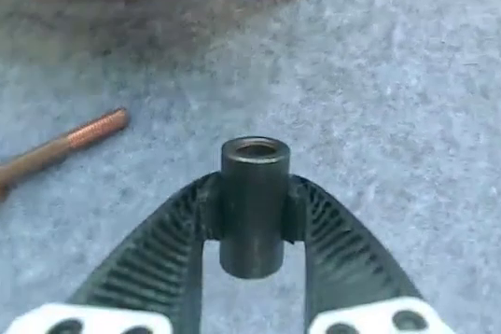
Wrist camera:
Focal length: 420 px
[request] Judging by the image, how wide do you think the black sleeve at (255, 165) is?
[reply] 17 millimetres.
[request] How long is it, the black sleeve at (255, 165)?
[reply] 40 millimetres.
